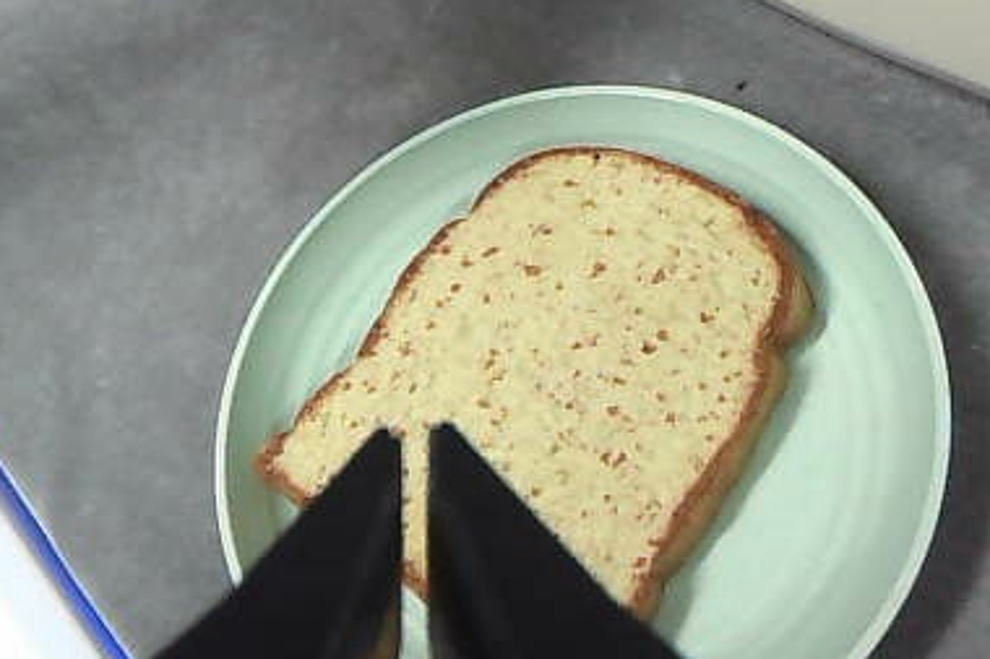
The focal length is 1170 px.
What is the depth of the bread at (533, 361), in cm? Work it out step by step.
True size ~ 11.0 cm
Edge pixels: (408, 269), (720, 499)
Size in the image = sqrt((720 - 408)**2 + (499 - 269)**2) = 388 px
Distance = focal length * true size / size in the image = 1170 * 11.0 / 388 = 33.2 cm
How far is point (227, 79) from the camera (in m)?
0.459
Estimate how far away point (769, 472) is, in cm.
30.3
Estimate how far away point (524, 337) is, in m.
0.327
